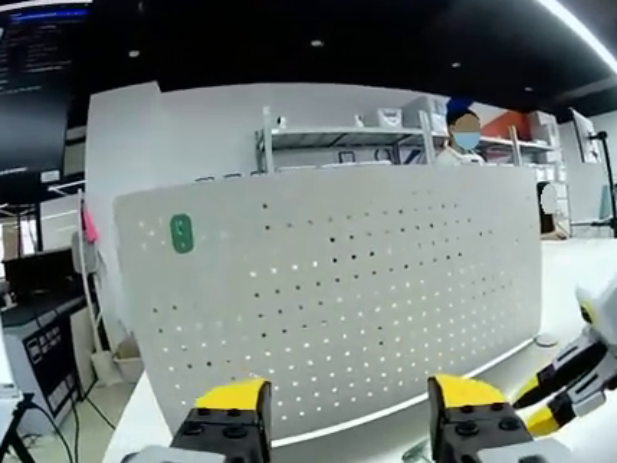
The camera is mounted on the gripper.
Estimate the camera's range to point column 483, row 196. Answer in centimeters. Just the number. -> 44.3
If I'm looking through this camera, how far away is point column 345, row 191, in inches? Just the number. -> 15.2
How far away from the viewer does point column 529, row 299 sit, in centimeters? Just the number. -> 47.8
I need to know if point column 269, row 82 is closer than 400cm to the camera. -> Yes.
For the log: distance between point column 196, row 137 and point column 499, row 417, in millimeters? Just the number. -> 3022
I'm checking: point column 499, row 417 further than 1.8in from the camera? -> Yes.
